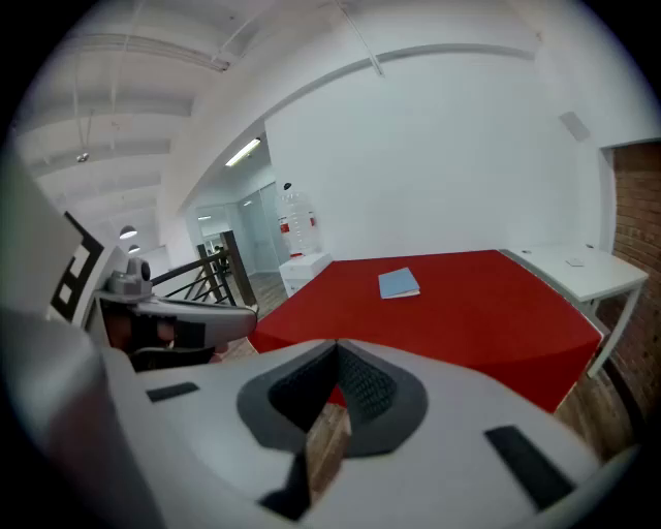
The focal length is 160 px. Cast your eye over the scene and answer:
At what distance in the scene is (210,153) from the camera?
56.53 inches

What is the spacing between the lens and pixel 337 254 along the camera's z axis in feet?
3.96

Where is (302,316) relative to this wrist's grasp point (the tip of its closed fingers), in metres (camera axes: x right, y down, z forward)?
(-0.119, 0.160, 0.483)

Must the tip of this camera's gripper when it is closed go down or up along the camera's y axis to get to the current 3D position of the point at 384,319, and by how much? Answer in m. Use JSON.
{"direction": "down", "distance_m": 0.131}

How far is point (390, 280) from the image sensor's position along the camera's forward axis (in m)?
0.68

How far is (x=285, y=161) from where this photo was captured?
1.13 m

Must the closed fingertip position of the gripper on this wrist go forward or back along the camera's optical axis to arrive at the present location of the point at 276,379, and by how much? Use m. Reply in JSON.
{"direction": "back", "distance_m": 0.054}

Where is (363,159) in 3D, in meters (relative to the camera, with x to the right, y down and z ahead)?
(0.188, -0.668, 0.898)

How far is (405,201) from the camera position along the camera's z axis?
88.3 centimetres

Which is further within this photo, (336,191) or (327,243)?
(327,243)

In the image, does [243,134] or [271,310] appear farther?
[271,310]

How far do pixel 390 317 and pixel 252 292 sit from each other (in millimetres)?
2328

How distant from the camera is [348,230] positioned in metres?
1.10

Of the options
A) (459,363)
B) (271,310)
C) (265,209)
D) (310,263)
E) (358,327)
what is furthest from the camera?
(265,209)

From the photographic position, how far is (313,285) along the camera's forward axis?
855 millimetres

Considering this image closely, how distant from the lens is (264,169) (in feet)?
11.25

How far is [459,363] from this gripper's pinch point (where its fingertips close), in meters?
0.37

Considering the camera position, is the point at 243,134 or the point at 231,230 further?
the point at 231,230

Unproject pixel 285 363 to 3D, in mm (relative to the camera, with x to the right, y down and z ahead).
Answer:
(-24, 49, 67)

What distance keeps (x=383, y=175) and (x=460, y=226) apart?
56.9 centimetres

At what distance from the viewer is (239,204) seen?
4.20m

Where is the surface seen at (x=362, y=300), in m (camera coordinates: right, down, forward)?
(0.113, 0.152, 0.616)

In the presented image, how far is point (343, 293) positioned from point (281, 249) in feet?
11.92

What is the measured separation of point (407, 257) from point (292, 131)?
1.30 metres

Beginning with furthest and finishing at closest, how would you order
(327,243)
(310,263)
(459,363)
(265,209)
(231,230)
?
(265,209) → (231,230) → (327,243) → (310,263) → (459,363)

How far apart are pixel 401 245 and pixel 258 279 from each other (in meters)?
3.96

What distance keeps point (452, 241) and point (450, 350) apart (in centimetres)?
78.1
